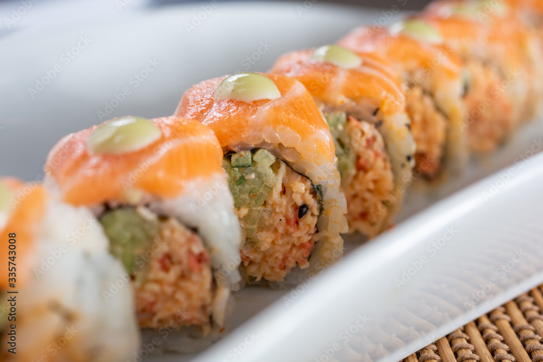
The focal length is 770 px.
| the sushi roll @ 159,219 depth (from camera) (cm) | 16.0 |
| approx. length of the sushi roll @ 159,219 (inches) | 2.0 |
